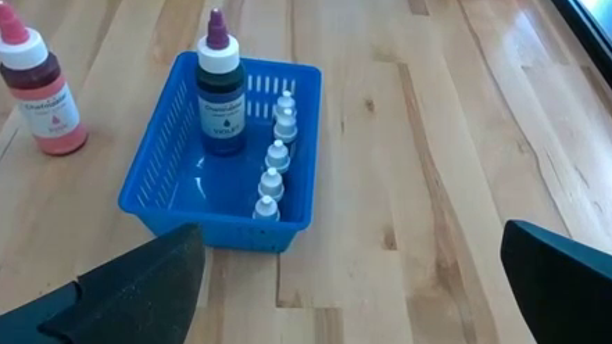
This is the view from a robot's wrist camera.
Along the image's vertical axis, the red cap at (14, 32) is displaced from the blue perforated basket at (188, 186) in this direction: up.
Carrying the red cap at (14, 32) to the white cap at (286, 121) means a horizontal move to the right in the frame.
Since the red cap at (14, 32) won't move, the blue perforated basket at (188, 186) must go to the left in the image to meet it.
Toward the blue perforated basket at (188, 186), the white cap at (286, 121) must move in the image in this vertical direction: down.
